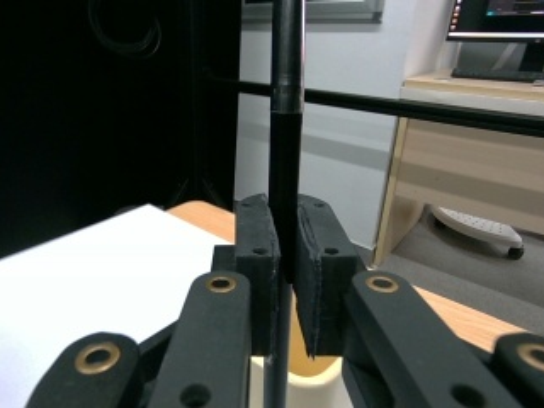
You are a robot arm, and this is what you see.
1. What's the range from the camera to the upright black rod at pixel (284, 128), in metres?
0.091
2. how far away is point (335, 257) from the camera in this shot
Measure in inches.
3.0
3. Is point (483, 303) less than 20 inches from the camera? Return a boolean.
False
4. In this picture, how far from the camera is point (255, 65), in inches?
60.3
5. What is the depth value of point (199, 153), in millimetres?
1473
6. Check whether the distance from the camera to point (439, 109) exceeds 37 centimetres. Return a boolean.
True
